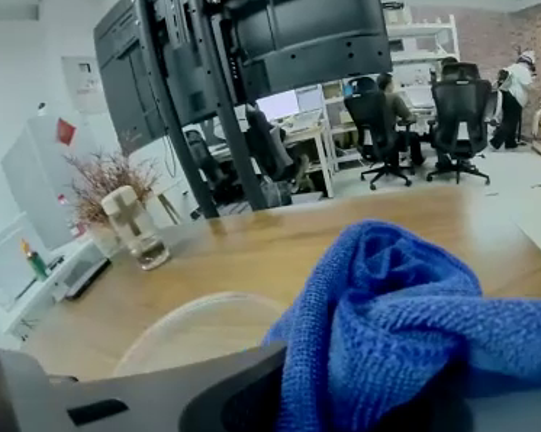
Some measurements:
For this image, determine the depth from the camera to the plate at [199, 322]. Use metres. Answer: It's roughly 0.250 metres from the lens.
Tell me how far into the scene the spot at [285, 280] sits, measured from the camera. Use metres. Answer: The camera is 0.270 metres from the spot at [285, 280].
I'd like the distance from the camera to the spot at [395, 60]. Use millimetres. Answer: 2432 millimetres from the camera.
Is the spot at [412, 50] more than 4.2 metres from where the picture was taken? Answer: No
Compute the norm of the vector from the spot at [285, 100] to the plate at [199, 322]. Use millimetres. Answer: Roughly 2779 millimetres.
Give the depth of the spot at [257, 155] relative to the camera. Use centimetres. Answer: I'd say 194.4 centimetres.
